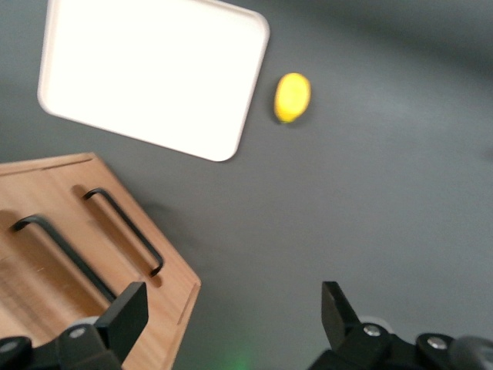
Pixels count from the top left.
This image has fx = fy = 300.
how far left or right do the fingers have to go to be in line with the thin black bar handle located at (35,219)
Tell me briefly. My estimate is 22.2 cm left.
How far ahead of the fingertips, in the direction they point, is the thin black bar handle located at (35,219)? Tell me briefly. Approx. 16.0 cm.
